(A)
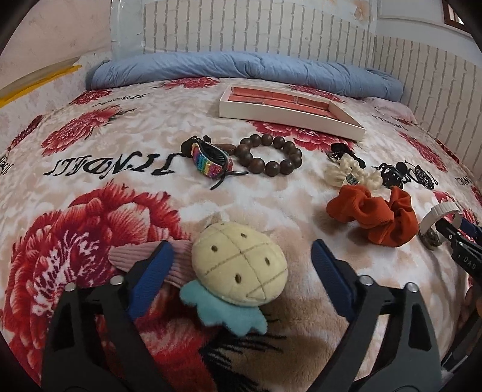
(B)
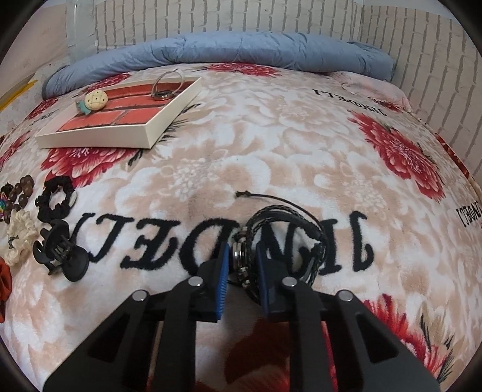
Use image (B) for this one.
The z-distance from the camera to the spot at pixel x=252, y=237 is 5 in.
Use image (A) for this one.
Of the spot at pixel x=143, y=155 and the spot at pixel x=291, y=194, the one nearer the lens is the spot at pixel x=291, y=194.
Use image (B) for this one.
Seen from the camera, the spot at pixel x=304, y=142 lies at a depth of 9 in.
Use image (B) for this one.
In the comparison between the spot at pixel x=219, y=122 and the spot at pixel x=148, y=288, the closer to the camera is the spot at pixel x=148, y=288.
